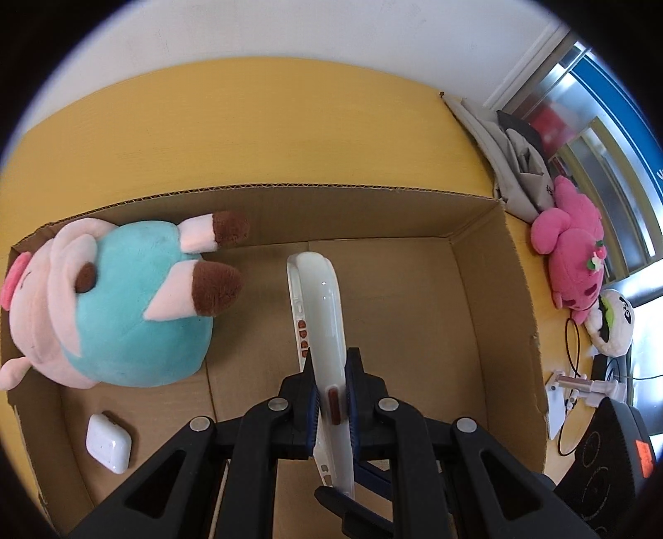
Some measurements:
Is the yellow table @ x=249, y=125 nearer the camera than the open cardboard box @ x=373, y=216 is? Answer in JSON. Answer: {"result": false}
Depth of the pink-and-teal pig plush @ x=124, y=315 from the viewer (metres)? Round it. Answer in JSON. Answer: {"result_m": 0.08}
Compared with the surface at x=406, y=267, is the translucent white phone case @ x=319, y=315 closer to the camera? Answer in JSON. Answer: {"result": true}
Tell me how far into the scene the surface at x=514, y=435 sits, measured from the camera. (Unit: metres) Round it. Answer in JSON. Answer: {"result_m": 0.18}
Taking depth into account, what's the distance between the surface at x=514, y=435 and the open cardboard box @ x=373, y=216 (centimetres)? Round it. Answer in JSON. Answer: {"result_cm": 26}
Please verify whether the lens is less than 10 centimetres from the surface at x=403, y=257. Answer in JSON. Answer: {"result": false}
